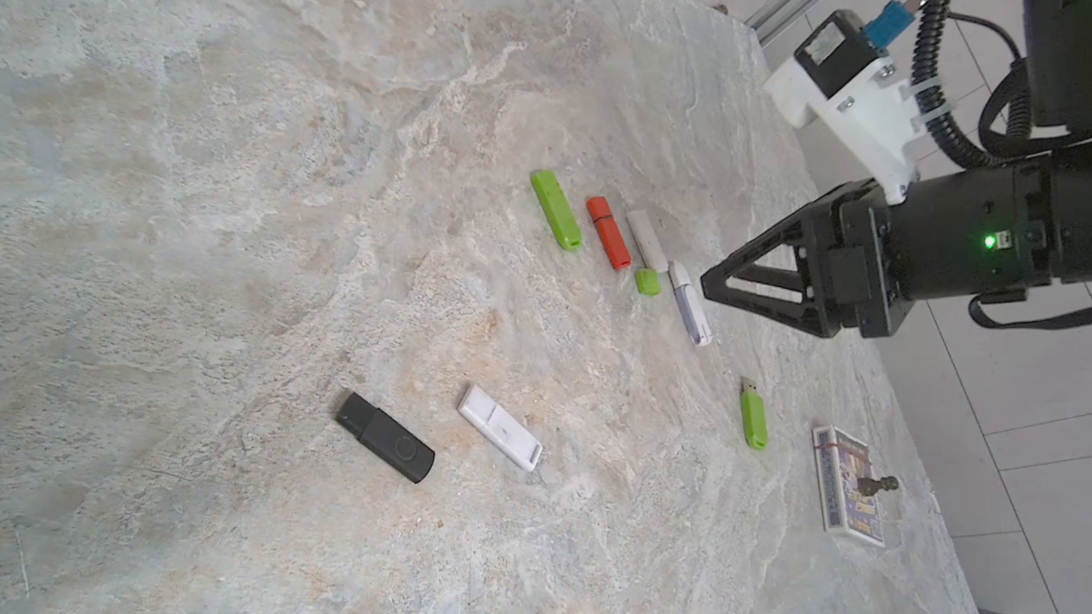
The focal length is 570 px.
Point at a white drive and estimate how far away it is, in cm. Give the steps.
Position in the image: (499, 426)
Opposite edges: (463, 394), (539, 462)
Size in the image = √((539 - 463)² + (462 - 394)²) = 102 px
Actual size ≈ 5.9 cm
Depth = focal length · actual size / size in the image = 570 · 5.9 / 102 = 33.0 cm
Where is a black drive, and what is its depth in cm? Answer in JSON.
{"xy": [387, 437], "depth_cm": 27.8}
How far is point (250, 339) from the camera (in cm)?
26.2
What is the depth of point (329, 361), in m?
0.280
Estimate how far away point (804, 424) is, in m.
0.511
